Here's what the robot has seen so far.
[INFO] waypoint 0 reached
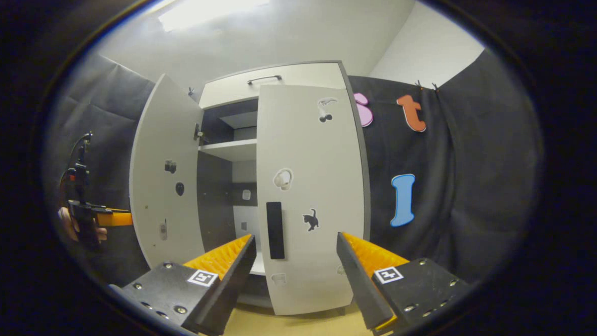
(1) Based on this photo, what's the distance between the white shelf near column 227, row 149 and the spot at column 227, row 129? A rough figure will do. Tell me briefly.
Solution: 22 centimeters or so.
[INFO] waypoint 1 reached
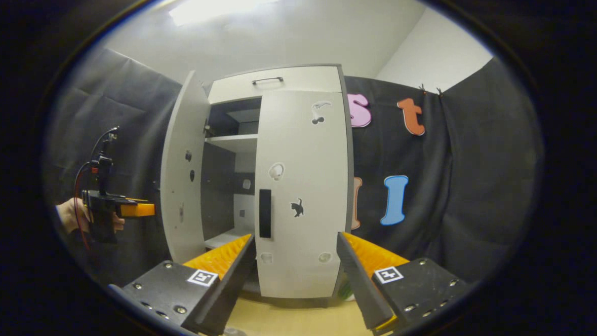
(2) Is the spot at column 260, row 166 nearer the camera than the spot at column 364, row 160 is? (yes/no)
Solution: yes
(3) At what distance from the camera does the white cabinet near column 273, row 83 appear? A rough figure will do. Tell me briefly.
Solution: Its depth is about 49 centimeters.
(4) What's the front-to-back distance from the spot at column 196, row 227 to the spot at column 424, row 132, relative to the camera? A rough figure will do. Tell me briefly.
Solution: The spot at column 424, row 132 is 31 centimeters farther back.
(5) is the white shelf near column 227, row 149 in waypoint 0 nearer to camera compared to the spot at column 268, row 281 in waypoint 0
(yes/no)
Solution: no
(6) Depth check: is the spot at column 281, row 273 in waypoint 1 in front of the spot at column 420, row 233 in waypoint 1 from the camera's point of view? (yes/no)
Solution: yes
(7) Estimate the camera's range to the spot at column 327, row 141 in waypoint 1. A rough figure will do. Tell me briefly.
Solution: Its depth is about 44 centimeters.
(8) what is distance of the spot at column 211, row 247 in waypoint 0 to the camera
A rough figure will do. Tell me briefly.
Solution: 46 centimeters.
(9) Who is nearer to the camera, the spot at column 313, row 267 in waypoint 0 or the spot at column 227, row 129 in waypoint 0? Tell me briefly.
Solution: The closer one is the spot at column 313, row 267 in waypoint 0.
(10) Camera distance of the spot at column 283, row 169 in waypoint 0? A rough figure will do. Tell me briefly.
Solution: Its depth is about 38 centimeters.
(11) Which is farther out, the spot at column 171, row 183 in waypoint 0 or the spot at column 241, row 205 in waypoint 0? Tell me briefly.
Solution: That would be the spot at column 241, row 205 in waypoint 0.
